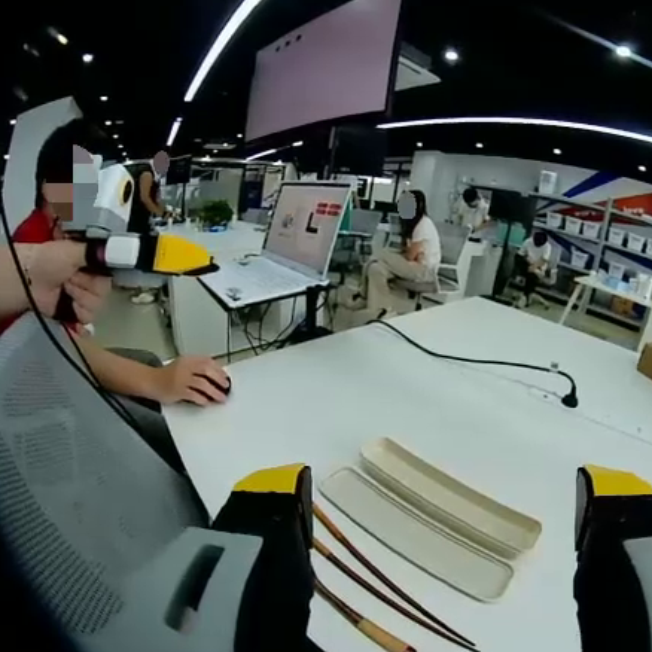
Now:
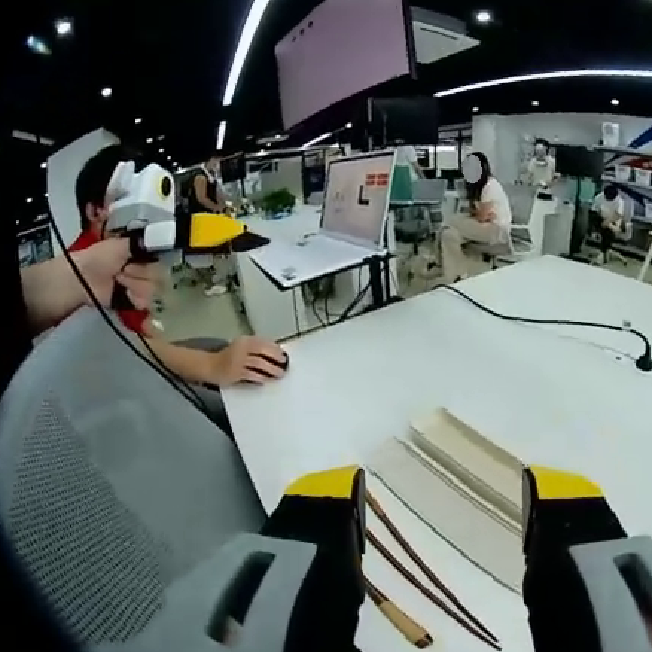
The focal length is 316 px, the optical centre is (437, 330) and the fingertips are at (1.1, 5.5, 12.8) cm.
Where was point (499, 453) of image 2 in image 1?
[447, 480]
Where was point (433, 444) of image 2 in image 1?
[386, 473]
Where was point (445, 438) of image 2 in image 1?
[394, 467]
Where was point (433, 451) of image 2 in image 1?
[386, 480]
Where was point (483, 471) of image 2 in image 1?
[436, 497]
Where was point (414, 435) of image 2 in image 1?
[366, 464]
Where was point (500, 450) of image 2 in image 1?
[448, 477]
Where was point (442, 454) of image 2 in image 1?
[395, 482]
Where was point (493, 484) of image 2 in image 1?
[449, 509]
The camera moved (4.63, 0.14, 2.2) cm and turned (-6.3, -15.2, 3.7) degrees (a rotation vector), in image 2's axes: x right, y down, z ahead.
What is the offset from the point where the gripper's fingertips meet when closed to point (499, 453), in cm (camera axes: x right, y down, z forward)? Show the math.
Match in image 1: (447, 480)
Lens distortion: too large to triangulate
Depth by eye ~ 32.7 cm
Right of the camera ~ 6.9 cm
Down from the camera ~ 13.7 cm
Offset = (right, down, depth) - fingertips = (6.9, 13.7, 32.7) - (1.1, 5.5, 12.8) = (5.8, 8.2, 19.9) cm
Between the fingers? no
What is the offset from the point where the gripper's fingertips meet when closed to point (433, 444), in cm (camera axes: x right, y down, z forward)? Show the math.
Match in image 1: (386, 473)
Lens distortion: too large to triangulate
Depth by eye ~ 34.5 cm
Right of the camera ~ -0.4 cm
Down from the camera ~ 13.1 cm
Offset = (right, down, depth) - fingertips = (-0.4, 13.1, 34.5) - (1.1, 5.5, 12.8) = (-1.5, 7.6, 21.7) cm
Between the fingers? no
